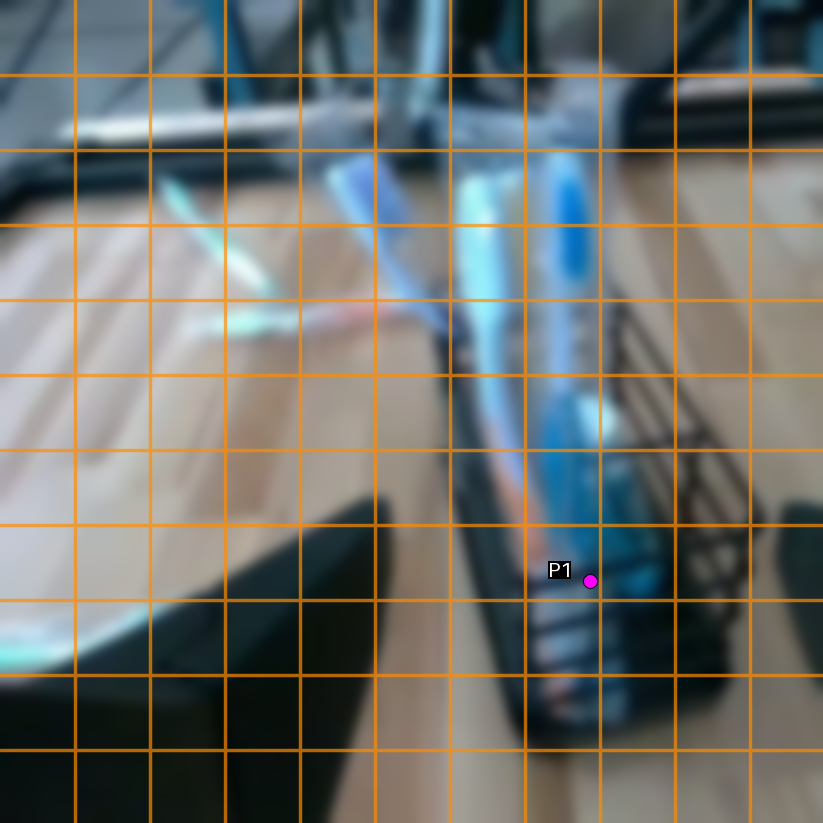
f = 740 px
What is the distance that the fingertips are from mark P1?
~105mm

